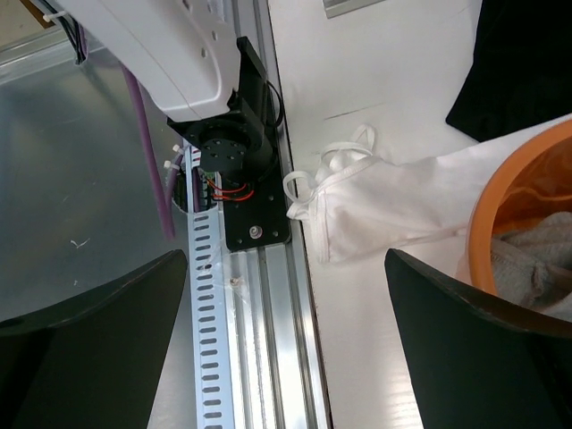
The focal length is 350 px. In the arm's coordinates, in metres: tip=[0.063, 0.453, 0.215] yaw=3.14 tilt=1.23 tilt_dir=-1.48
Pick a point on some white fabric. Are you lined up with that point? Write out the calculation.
White fabric: at (368, 205)
Going straight down, the gripper lands at: (339, 304)
Gap right in the picture ≈ 0.036 m
Gap up in the picture ≈ 0.074 m
Picture right, in the arm's axes = (cos(yaw), sin(yaw)) = (cos(3.14), sin(3.14)) = (-1.000, 0.002)
Picture up, in the arm's axes = (-sin(yaw), cos(yaw)) = (-0.002, -1.000)
Move = gap right · picture right + gap up · picture up = 0.036 · (-1.000, 0.002) + 0.074 · (-0.002, -1.000) = (-0.036, -0.074) m
Goal = tip + move = (0.063, 0.453) + (-0.036, -0.074) = (0.027, 0.379) m
Length of the move = √((-0.036)² + (-0.074)²) = 0.082 m
Lined up (within 0.02 m)? 0.082 ≥ 0.02, so no
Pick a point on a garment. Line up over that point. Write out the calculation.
Garment: at (517, 88)
Going straight down, the gripper lands at: (339, 304)
Gap right in the picture ≈ 0.179 m
Gap up in the picture ≈ 0.187 m
Picture right, in the arm's axes = (cos(yaw), sin(yaw)) = (cos(3.14), sin(3.14)) = (-1.000, 0.002)
Picture up, in the arm's axes = (-sin(yaw), cos(yaw)) = (-0.002, -1.000)
Move = gap right · picture right + gap up · picture up = 0.179 · (-1.000, 0.002) + 0.187 · (-0.002, -1.000) = (-0.179, -0.187) m
Goal = tip + move = (0.063, 0.453) + (-0.179, -0.187) = (-0.116, 0.266) m
Length of the move = √((-0.179)² + (-0.187)²) = 0.259 m
Lined up to begin with (within 0.02 m)? 0.259 ≥ 0.02, so no
